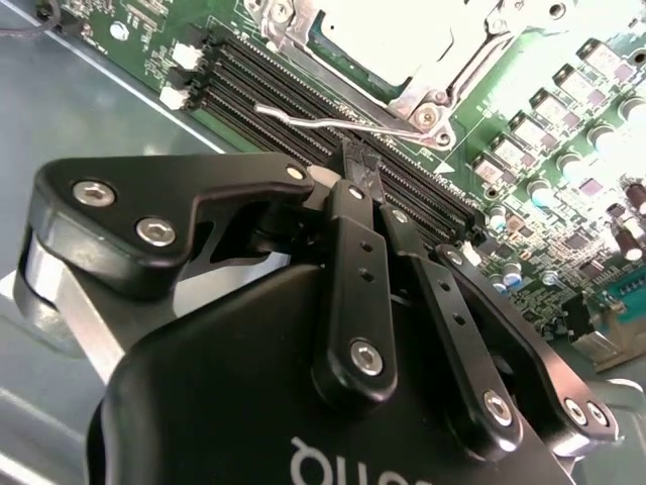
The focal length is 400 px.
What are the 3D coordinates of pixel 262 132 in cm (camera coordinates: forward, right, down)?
(19.0, -2.7, -5.1)

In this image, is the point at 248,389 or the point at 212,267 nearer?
the point at 248,389

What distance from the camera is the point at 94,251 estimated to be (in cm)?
6.8

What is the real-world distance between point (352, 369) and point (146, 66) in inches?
7.30

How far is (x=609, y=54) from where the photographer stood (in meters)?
0.133

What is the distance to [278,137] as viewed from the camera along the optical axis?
0.621ft

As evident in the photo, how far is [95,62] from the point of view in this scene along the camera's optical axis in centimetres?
19.1

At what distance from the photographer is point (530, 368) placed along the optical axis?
0.099 m

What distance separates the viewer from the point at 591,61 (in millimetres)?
135

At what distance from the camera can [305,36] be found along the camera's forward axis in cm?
15.5

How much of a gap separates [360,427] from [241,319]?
0.027 metres

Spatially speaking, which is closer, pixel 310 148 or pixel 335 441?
pixel 335 441

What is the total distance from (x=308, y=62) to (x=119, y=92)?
0.305 ft

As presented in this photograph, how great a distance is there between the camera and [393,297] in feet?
0.338

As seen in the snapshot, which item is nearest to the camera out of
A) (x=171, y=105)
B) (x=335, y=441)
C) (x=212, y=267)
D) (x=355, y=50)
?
(x=335, y=441)

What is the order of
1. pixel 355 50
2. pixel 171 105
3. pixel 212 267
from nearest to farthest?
pixel 212 267 < pixel 355 50 < pixel 171 105

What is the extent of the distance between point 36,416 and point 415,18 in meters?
0.166

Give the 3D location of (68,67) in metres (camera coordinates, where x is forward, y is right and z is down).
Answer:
(0.181, -0.116, -0.080)

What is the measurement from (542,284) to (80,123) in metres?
0.222

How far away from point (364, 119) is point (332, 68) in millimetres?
26

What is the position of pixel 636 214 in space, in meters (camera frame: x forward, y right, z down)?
(0.164, 0.131, -0.011)

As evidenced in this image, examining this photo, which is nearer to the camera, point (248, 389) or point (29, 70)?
point (248, 389)

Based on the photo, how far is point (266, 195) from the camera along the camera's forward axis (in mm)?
105
